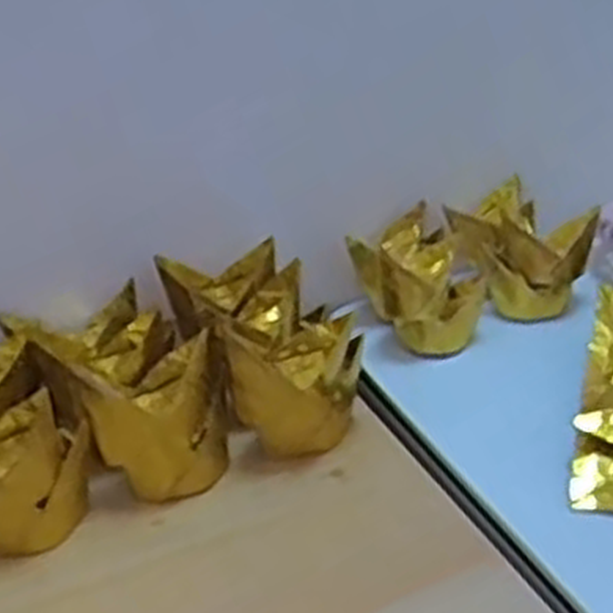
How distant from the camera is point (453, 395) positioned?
51.4cm

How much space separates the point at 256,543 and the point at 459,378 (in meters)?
0.131

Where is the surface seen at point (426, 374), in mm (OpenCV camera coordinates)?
(58, 33, 532)

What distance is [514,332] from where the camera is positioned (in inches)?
21.95

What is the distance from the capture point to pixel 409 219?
57.9 centimetres

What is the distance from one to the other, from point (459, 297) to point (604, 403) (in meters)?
0.107

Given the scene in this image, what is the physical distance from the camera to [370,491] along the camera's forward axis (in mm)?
479

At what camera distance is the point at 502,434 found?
1.587ft

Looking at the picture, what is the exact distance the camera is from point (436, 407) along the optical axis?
20.03 inches

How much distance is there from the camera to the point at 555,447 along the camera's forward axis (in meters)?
0.468

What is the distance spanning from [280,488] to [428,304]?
0.117 m

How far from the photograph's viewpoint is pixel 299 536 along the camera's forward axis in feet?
1.518

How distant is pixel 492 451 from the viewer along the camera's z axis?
0.474 m

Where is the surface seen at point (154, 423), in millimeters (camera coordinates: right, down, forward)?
(-63, 49, 466)

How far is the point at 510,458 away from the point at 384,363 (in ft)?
0.320

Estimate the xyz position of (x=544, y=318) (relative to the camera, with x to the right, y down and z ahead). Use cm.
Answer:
(12.4, 0.6, 57.0)

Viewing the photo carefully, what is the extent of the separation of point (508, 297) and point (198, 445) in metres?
0.189

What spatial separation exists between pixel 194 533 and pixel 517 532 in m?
0.135

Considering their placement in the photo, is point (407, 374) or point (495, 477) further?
point (407, 374)

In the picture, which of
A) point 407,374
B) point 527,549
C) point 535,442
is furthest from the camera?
point 407,374

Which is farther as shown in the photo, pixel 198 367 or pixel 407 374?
pixel 407 374

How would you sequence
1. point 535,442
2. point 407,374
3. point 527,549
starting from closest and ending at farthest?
point 527,549, point 535,442, point 407,374

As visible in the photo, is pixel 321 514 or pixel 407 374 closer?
pixel 321 514
